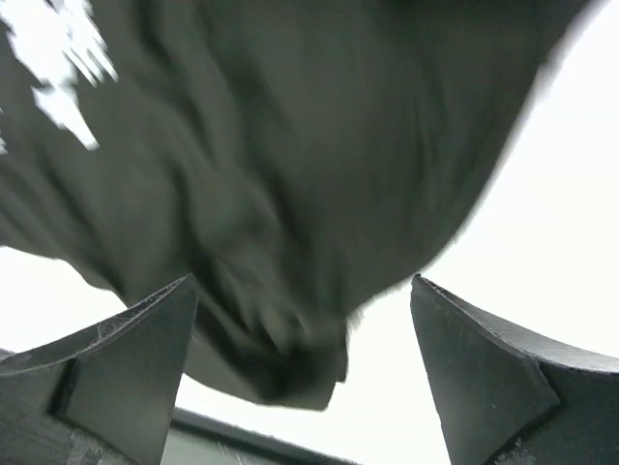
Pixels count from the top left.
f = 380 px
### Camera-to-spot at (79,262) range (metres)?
0.281 meters

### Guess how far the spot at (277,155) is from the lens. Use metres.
0.196 meters

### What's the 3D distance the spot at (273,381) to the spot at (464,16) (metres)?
0.230 meters

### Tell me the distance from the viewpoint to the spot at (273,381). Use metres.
0.256 meters

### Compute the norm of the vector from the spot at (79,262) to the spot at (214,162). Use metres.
0.150 meters

